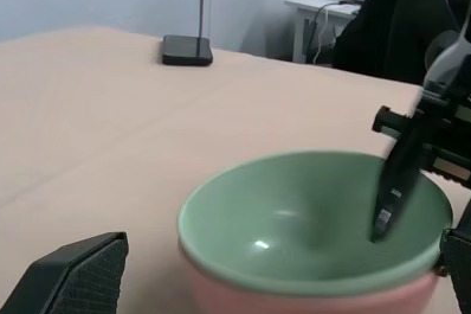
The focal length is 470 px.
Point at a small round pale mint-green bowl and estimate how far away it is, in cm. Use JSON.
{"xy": [278, 224], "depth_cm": 27.4}
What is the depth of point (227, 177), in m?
0.260
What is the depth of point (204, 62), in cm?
72.5
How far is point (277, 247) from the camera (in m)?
0.271
